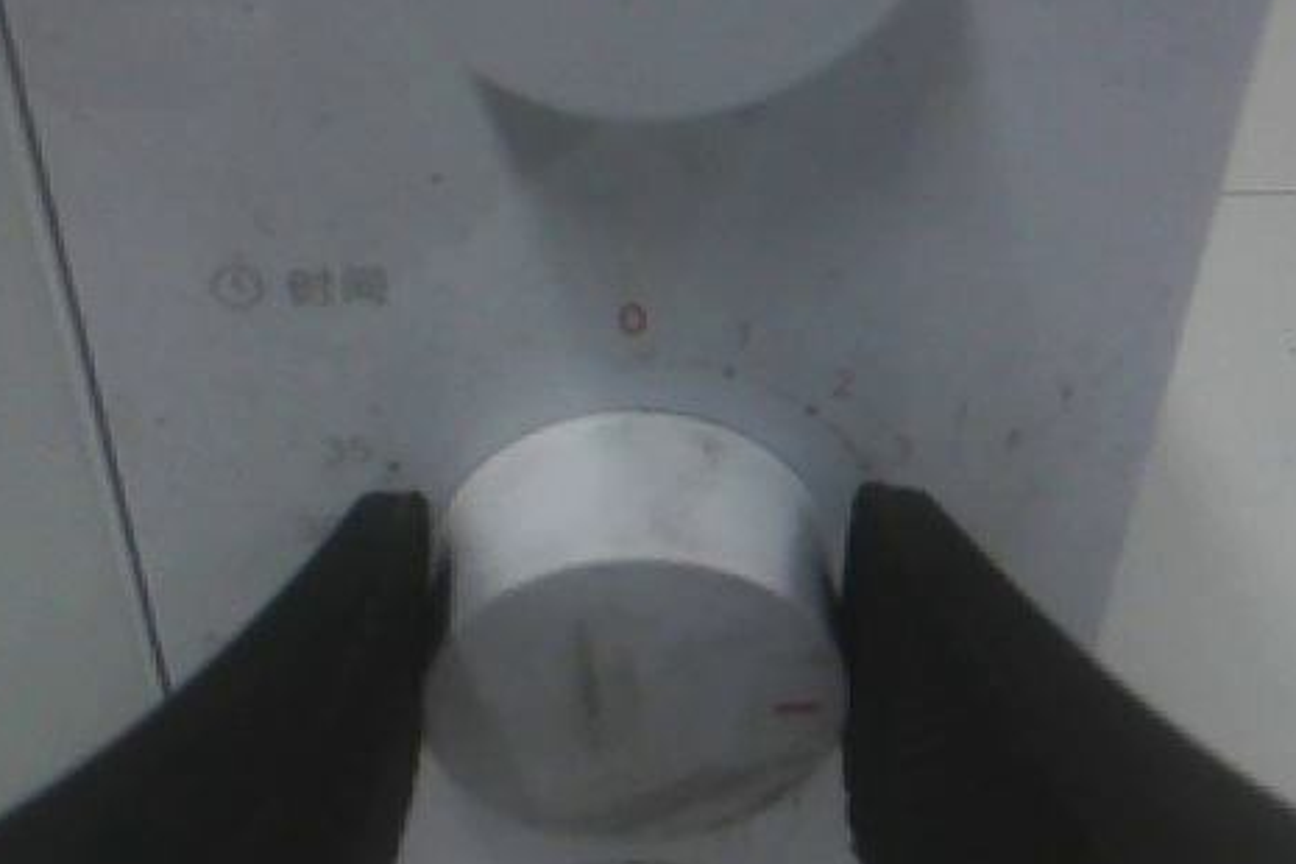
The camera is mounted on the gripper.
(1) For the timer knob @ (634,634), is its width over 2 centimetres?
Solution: Yep
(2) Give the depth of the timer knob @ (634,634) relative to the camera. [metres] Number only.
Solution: 0.112
